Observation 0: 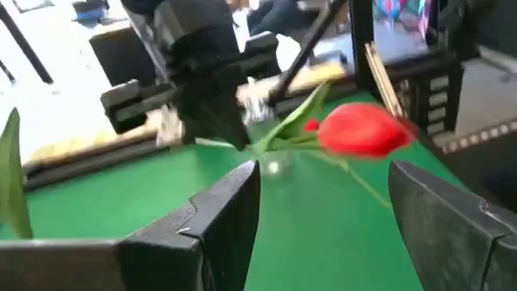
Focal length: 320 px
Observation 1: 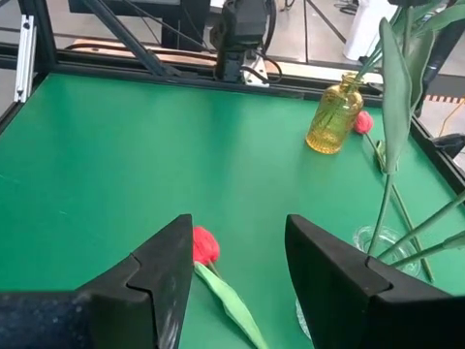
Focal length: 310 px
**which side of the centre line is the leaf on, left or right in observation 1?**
right

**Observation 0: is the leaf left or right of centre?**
left

